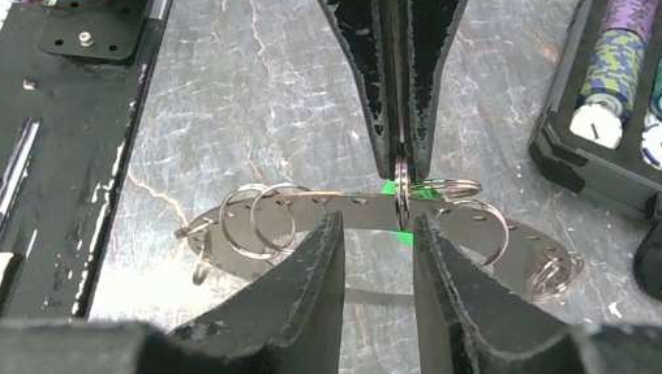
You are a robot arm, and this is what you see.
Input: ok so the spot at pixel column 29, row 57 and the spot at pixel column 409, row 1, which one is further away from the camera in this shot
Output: spot at pixel column 29, row 57
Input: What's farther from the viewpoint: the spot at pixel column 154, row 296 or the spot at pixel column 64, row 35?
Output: spot at pixel column 64, row 35
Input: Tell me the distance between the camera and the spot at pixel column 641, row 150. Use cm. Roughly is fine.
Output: 38
